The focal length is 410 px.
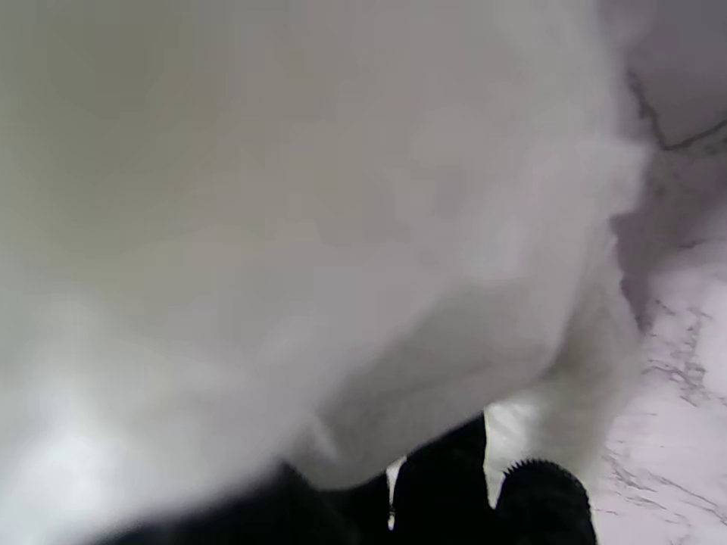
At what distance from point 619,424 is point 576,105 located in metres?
0.164

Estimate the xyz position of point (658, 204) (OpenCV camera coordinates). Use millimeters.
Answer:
(85, -19, 121)

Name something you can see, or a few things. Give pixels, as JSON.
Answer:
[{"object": "pillow", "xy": [218, 250]}]

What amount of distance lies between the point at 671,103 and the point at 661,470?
7.96 inches

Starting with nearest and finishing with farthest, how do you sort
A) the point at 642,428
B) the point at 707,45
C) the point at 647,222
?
the point at 707,45
the point at 647,222
the point at 642,428

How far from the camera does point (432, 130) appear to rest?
0.358 ft

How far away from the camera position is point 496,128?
0.109 metres

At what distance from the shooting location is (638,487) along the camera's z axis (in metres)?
0.237

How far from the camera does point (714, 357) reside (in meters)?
0.153

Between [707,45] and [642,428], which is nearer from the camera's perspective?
[707,45]

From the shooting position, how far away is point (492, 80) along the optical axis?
0.105m

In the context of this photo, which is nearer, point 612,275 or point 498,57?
point 498,57

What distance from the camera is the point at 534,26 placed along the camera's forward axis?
3.89 inches

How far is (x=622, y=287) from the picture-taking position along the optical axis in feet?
0.468

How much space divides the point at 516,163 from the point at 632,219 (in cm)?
4.4

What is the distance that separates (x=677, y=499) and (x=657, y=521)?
38mm

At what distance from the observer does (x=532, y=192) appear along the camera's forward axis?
11.6 centimetres

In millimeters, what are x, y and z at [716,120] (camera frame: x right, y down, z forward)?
(86, -37, 103)
